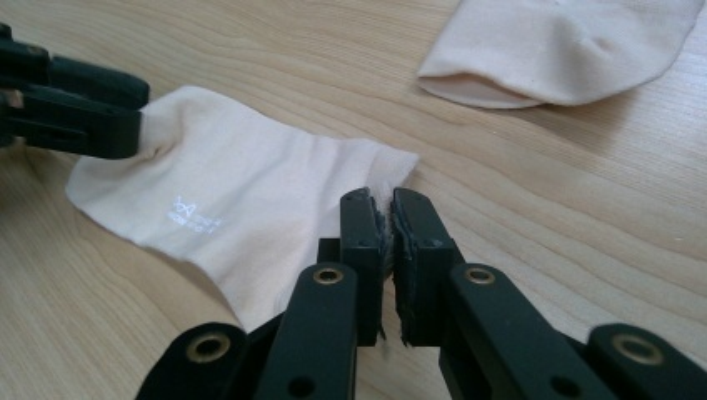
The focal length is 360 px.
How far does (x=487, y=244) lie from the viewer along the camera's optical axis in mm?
132

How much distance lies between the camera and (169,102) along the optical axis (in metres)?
0.180

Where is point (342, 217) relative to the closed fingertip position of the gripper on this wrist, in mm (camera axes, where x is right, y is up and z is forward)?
(-11, 2, -23)

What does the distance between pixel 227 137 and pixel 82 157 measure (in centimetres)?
8.0

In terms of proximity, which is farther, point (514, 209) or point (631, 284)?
point (514, 209)

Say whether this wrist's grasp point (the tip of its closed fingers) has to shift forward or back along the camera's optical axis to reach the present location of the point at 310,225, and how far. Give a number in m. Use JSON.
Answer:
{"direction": "forward", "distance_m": 0.018}

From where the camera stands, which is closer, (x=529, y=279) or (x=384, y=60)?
(x=529, y=279)

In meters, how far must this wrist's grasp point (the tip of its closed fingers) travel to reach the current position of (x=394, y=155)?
0.042

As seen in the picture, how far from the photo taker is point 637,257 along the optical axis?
12.1 cm

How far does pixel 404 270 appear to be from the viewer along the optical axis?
0.082 metres

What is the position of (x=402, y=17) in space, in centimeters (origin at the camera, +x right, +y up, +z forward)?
(2.9, 10.8, 21.3)

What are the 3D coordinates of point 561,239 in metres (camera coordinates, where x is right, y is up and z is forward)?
(0.074, -0.014, 0.129)

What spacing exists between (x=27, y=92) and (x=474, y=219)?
0.175 m

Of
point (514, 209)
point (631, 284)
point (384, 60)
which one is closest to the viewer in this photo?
point (631, 284)

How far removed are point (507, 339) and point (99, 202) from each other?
0.186 metres

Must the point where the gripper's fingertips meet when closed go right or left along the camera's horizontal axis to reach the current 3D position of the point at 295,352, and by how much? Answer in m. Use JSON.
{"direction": "left", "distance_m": 0.017}

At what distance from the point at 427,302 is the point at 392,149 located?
0.084 metres

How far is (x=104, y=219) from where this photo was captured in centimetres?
16.7

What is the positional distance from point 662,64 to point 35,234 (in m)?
0.275

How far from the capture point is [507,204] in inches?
5.48

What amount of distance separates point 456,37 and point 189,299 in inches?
6.43

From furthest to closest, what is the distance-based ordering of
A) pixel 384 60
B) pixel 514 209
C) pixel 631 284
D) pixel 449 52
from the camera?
pixel 384 60, pixel 449 52, pixel 514 209, pixel 631 284

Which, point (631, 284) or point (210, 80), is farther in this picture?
point (210, 80)

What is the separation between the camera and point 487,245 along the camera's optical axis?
132 mm

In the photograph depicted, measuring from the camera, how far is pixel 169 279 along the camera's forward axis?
146mm

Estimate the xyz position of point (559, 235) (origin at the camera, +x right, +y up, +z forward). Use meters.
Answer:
(0.074, -0.013, 0.130)

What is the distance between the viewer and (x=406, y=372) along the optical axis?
11.4 cm
